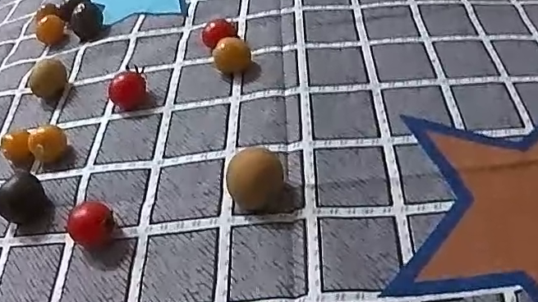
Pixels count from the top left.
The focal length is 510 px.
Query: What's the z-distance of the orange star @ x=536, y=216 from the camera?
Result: That's 0.200 meters.
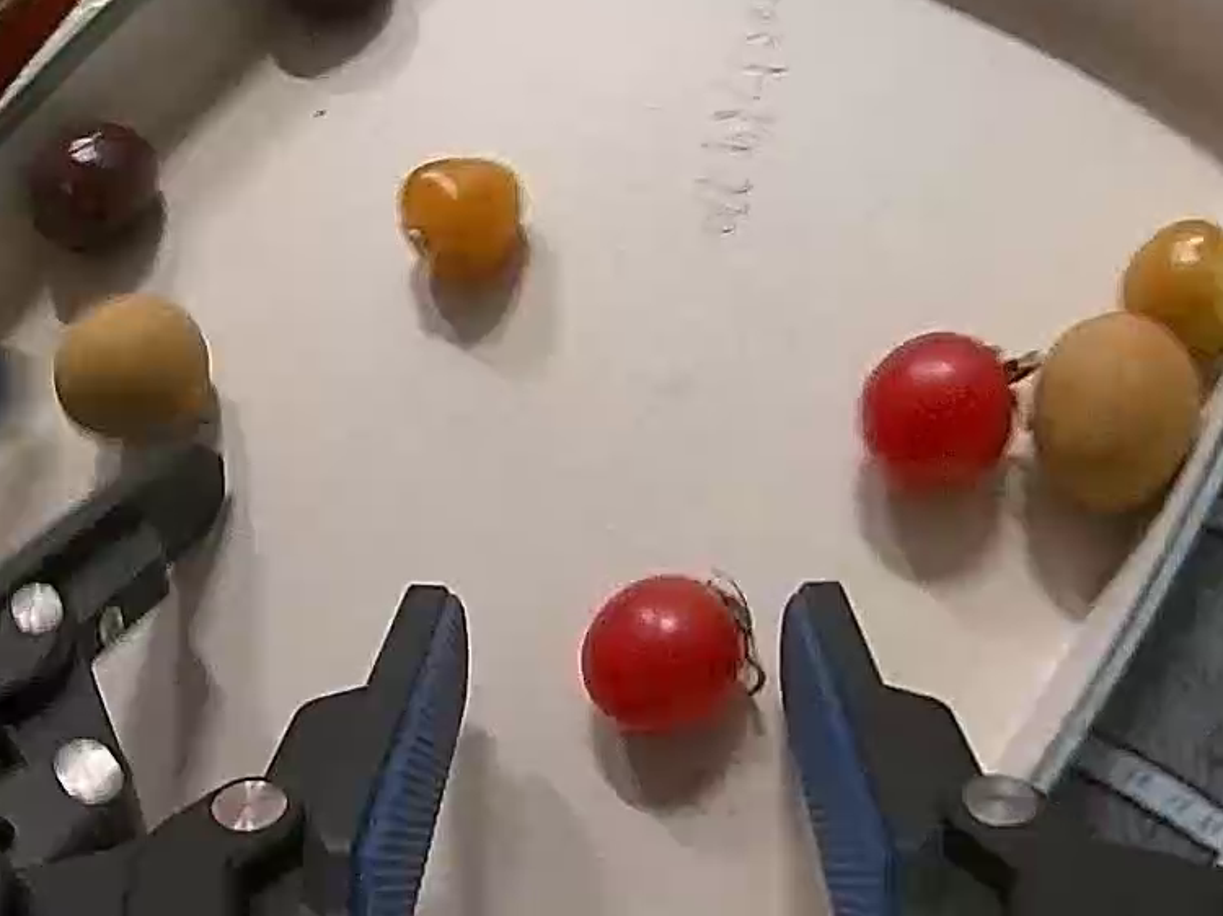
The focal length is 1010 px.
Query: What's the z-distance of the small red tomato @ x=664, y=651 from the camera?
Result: That's 0.118 meters.
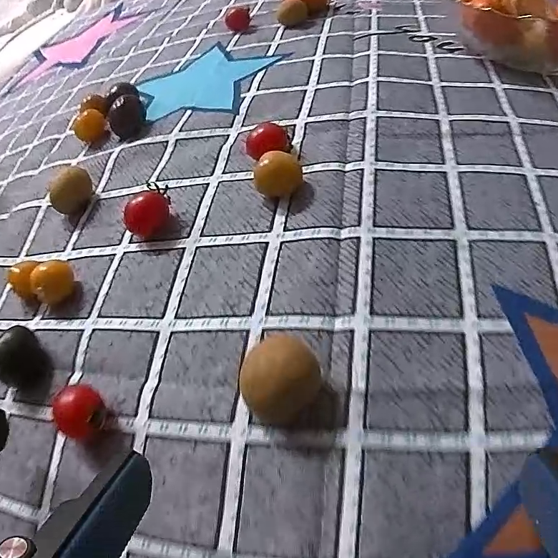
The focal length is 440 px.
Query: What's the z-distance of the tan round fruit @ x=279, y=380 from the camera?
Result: That's 0.128 meters.
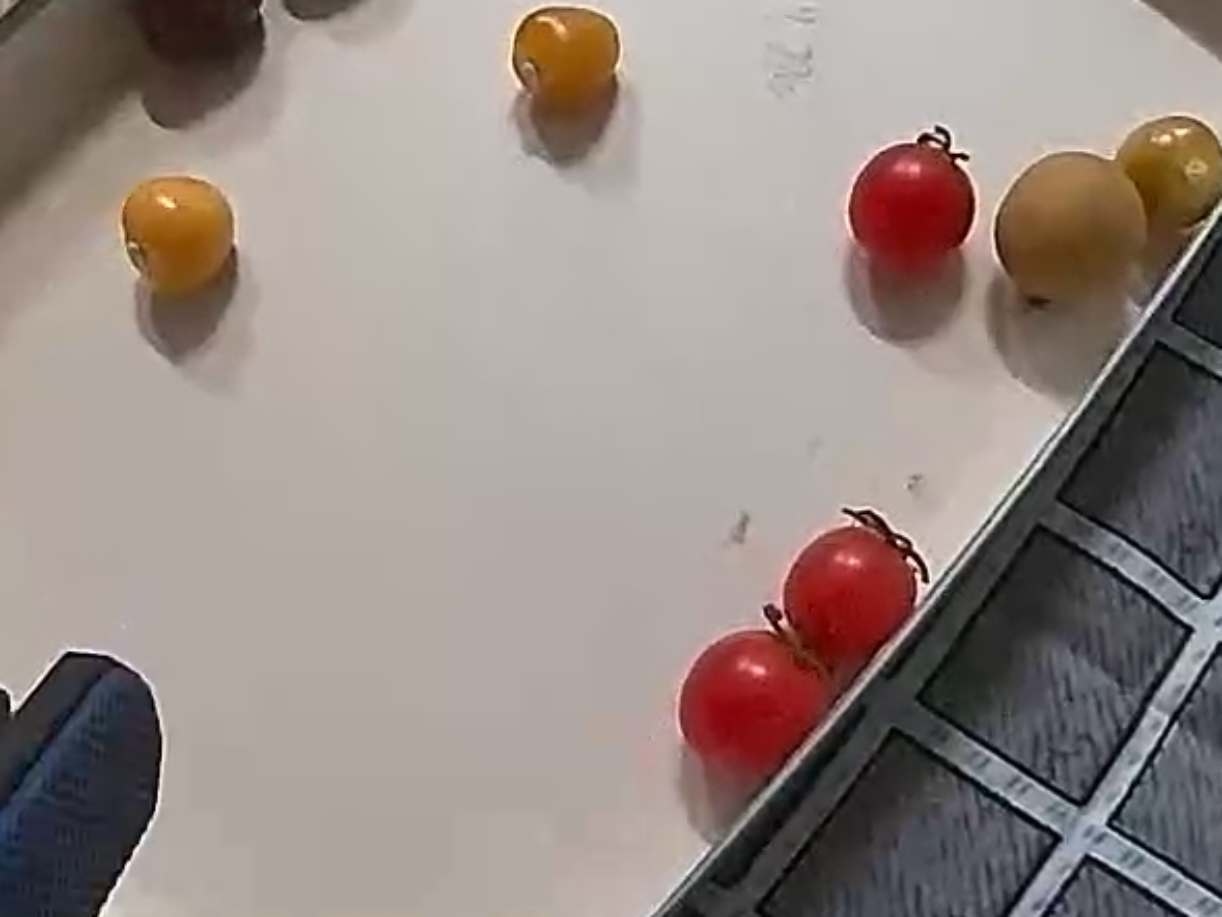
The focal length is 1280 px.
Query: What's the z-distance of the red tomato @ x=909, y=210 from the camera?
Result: That's 0.220 meters.
